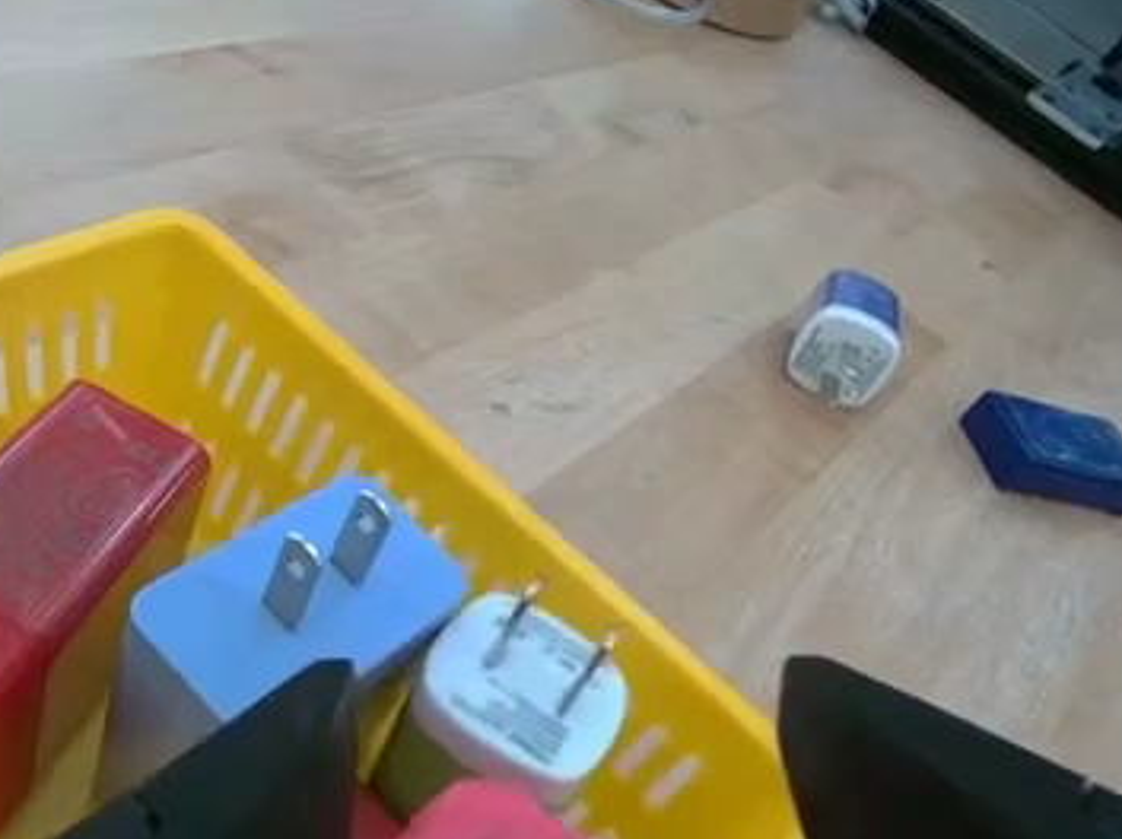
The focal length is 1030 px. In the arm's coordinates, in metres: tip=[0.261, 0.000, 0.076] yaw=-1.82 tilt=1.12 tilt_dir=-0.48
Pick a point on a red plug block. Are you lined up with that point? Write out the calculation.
Red plug block: pixel (4, 618)
Spot straight below the gripper: (491, 765)
Gap right in the picture ~ -0.059 m
Gap up in the picture ~ 0.021 m
Picture right, in the arm's axes = (cos(yaw), sin(yaw)) = (cos(-1.82), sin(-1.82)) = (-0.247, -0.969)
Picture up, in the arm's axes = (-sin(yaw), cos(yaw)) = (0.969, -0.247)
Move = gap right * picture right + gap up * picture up = -0.059 * (-0.247, -0.969) + 0.021 * (0.969, -0.247) = (0.035, 0.052) m
New position = tip + move = (0.261, 0.000) + (0.035, 0.052) = (0.296, 0.052) m
Distance to move = sqrt(0.035**2 + 0.052**2) = 0.063 m
Lined up (within 0.02 m)? 0.063 >= 0.02, so no
